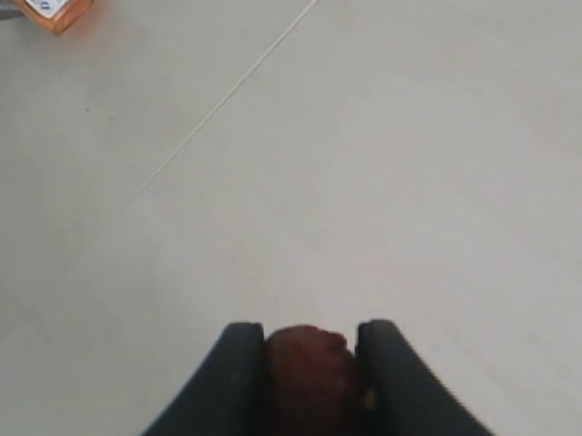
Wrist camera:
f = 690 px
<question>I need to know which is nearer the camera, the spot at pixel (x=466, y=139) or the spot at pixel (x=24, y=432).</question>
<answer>spot at pixel (x=466, y=139)</answer>
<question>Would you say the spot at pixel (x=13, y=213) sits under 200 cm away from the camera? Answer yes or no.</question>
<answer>yes</answer>
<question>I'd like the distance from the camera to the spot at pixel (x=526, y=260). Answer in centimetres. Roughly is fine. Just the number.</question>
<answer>40</answer>
